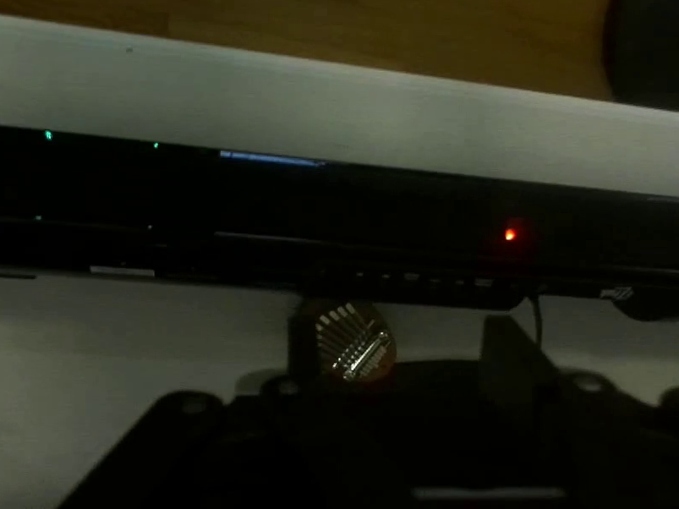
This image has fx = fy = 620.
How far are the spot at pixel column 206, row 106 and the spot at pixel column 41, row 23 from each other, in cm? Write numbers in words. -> ten centimetres
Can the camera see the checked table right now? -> no
